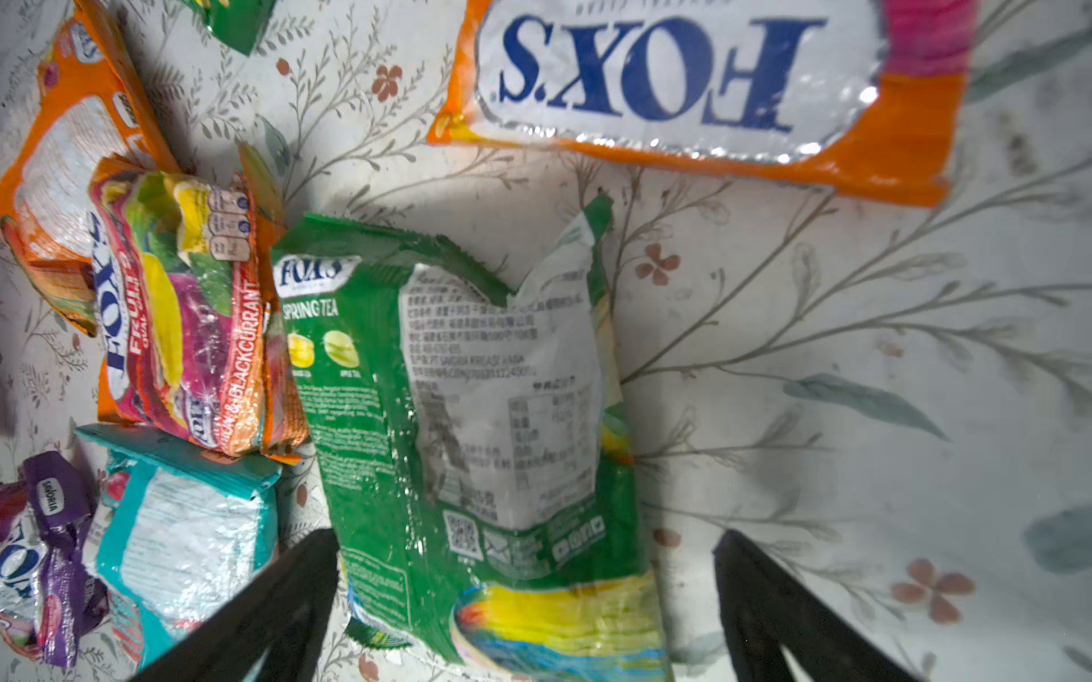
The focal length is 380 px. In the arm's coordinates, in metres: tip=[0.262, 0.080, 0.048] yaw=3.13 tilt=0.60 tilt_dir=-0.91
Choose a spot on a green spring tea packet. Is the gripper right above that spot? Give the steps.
Green spring tea packet: pixel (461, 383)
Going straight down, the gripper lands at: (531, 553)
Error right in the image ~ -0.014 m
Error up in the image ~ 0.039 m
Image right, in the arm's axes = (cos(yaw), sin(yaw)) = (cos(3.13), sin(3.13)) = (-1.000, 0.012)
Image up, in the arm's axes = (-sin(yaw), cos(yaw)) = (-0.012, -1.000)
Move = error right * image right + error up * image up = -0.014 * (-1.000, 0.012) + 0.039 * (-0.012, -1.000) = (0.014, -0.039) m
Goal = tip + move = (0.262, 0.080) + (0.014, -0.039) = (0.276, 0.041) m
Distance to move = sqrt(0.014**2 + (-0.039)**2) = 0.041 m
Lined up (within 0.02 m)? 0.041 >= 0.02, so no
